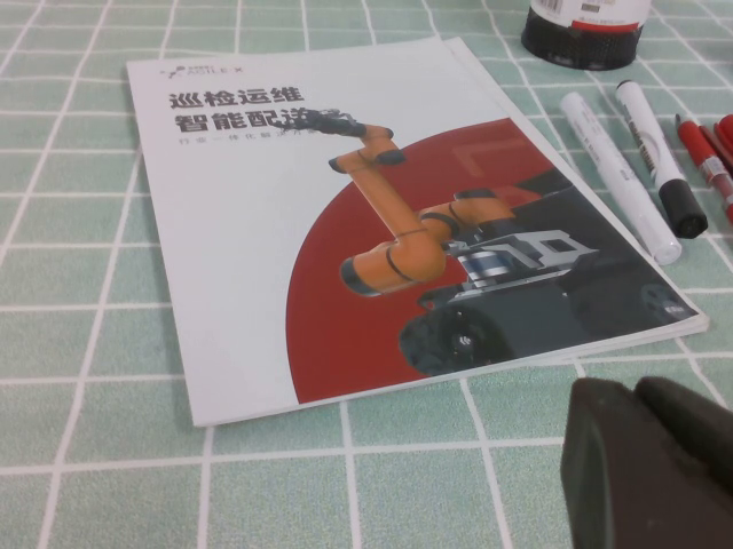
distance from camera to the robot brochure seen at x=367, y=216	13.6 in
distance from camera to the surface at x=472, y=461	9.7 in
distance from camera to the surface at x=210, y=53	19.1 in
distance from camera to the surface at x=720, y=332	11.9 in
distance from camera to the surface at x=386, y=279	12.3 in
